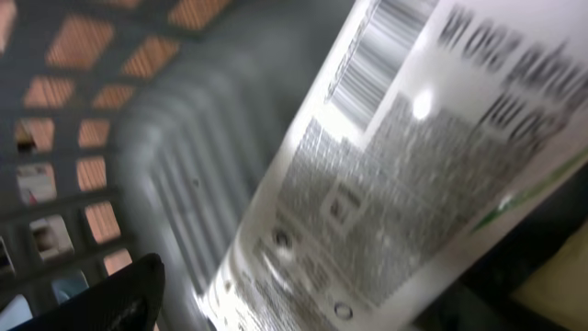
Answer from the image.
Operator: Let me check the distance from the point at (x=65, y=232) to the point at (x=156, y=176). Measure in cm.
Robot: 5.1 cm
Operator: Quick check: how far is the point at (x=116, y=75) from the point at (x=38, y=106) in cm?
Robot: 3.4 cm
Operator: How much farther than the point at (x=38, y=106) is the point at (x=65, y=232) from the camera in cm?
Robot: 3.3 cm
